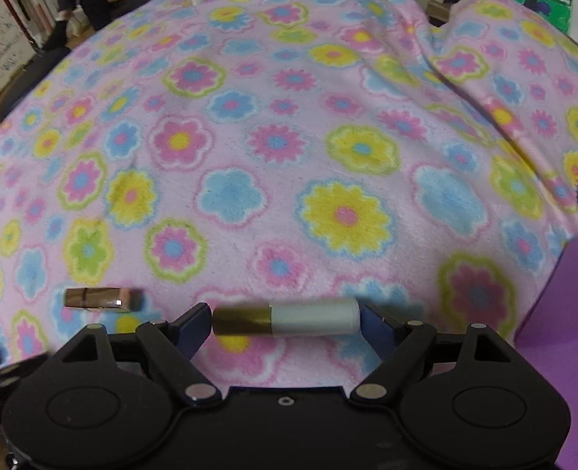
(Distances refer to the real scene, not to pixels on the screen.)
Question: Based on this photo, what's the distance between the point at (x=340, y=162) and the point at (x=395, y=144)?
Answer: about 5.0cm

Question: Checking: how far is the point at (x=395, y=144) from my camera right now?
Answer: about 22.1cm

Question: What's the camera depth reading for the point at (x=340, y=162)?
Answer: about 21.9cm

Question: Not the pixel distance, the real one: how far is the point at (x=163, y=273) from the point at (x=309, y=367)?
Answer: about 12.3cm

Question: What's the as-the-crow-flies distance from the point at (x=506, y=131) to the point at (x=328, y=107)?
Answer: about 19.9cm

